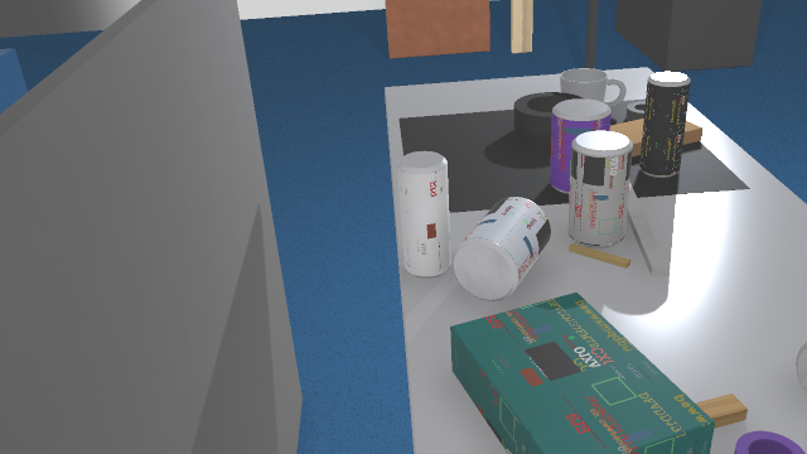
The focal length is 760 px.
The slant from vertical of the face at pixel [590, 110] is 88 degrees.
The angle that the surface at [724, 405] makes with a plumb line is 90 degrees.
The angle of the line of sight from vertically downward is 62 degrees.
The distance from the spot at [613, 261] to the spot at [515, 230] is 13.5 centimetres.
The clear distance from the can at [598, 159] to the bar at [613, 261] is 0.7 centimetres.
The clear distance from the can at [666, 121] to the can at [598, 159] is 15.1 centimetres.
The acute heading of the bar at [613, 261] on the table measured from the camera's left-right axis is 38 degrees.
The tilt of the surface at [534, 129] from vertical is 0 degrees.
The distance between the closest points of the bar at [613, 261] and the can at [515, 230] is 3.5 centimetres.
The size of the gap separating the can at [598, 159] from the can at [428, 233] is 14.9 centimetres.
